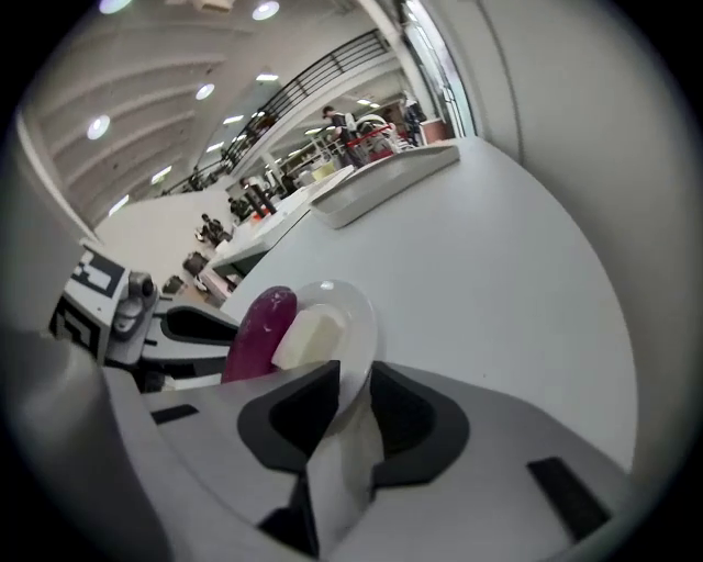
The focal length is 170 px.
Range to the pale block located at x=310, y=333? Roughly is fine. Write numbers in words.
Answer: one hundred thirty-four millimetres
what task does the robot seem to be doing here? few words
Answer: Handling items on a tabletop
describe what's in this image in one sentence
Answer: A wrist or gripper camera looks over a white table where a purple eggplant-like object and a pale block sit by a white plate near the gripper jaws, with people and equipment in a large room behind.
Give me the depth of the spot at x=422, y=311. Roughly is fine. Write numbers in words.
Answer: one hundred twenty-six millimetres
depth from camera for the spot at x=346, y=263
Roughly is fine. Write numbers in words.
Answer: two hundred twenty millimetres
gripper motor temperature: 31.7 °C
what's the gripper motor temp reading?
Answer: The gripper motor is at 31.7 °C.
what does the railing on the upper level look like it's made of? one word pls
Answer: Metal
